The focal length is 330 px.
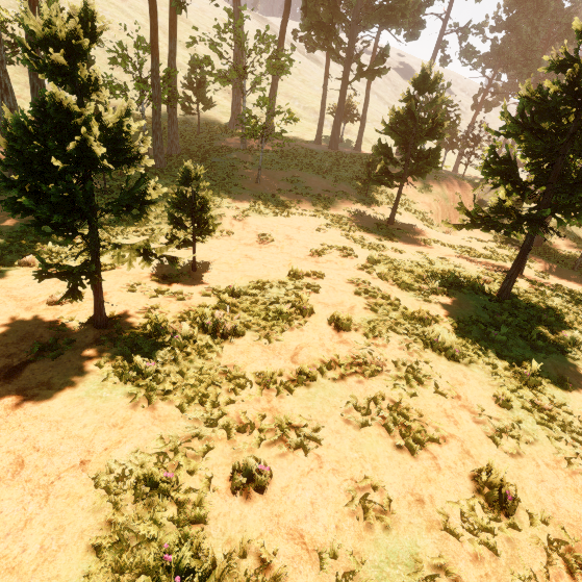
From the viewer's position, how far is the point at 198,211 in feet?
35.5

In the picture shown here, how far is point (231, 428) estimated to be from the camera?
5.64 meters

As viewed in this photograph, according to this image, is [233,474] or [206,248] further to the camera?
[206,248]

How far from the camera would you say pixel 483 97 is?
43.5 meters

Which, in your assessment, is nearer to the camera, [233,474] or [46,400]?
[233,474]

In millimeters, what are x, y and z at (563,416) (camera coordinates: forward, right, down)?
(7606, 6162, 2846)

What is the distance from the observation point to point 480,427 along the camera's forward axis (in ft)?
22.3

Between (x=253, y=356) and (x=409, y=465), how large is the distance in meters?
3.79

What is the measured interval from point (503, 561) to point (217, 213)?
16519mm

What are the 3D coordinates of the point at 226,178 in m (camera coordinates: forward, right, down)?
(22.25, -4.34, -7.55)

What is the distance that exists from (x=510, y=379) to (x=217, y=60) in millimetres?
59649

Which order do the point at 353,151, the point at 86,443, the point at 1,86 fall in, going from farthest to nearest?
the point at 353,151
the point at 1,86
the point at 86,443

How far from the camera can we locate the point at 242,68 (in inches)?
984

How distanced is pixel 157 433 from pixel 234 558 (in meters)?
2.25

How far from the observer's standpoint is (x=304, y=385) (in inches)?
274

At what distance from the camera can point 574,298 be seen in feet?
46.3

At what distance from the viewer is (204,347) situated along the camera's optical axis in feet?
25.1

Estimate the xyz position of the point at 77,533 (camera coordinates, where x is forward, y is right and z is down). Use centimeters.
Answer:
(393, -252, 286)

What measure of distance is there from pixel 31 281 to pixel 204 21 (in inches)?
2774

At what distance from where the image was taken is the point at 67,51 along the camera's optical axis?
5.48 m

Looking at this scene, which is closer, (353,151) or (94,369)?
(94,369)

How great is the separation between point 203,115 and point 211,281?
31304 mm

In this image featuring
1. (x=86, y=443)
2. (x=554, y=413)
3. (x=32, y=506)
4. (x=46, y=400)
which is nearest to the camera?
(x=32, y=506)
